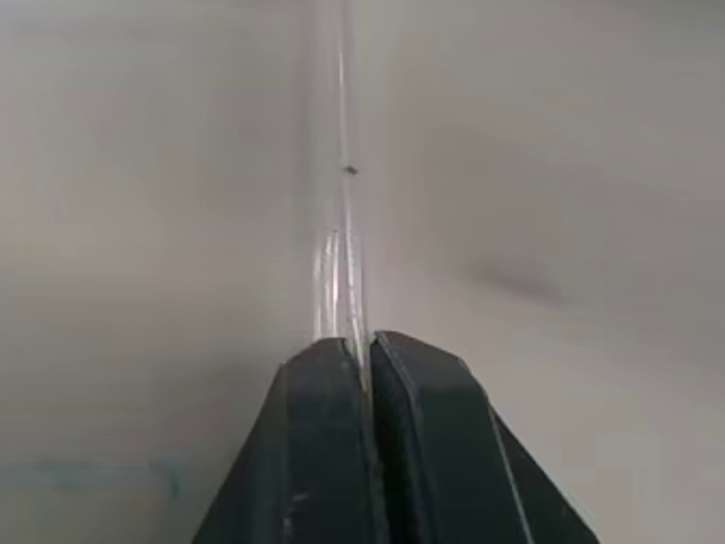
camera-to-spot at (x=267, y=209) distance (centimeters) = 12
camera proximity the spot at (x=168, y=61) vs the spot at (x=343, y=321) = spot at (x=343, y=321)
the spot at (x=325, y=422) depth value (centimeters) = 7
